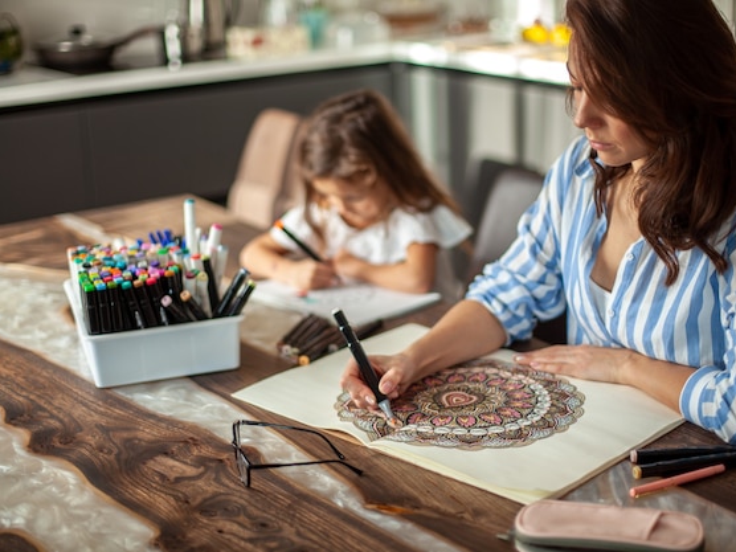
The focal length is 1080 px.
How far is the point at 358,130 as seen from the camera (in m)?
2.16

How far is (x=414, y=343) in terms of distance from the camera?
155 cm

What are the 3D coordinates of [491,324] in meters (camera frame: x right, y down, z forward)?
(0.19, 0.07, 1.63)

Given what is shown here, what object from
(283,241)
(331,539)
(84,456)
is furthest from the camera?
(283,241)

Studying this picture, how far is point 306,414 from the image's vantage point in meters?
1.42

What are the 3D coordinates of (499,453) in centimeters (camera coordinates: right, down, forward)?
(16, 21, 128)

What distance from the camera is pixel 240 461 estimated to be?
4.23 feet

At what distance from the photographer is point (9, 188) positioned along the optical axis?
326 cm

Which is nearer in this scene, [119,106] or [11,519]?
[11,519]

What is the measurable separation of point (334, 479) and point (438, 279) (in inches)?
42.1

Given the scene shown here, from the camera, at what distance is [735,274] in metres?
1.39

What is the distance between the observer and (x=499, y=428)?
135 centimetres

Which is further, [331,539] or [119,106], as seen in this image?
[119,106]

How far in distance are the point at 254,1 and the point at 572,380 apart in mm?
3036

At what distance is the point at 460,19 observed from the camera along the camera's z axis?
3.95m

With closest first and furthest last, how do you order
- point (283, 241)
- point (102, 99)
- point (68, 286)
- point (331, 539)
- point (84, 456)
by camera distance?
point (331, 539) < point (84, 456) < point (68, 286) < point (283, 241) < point (102, 99)

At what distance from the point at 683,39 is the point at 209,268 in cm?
73

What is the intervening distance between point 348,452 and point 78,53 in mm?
2468

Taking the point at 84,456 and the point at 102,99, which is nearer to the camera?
the point at 84,456

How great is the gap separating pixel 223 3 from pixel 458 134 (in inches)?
38.1

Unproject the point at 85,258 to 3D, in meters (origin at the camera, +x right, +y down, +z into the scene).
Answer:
(-0.42, -0.03, 1.62)

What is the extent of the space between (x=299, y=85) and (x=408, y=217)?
1.67 m

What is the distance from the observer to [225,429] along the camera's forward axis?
4.56 feet
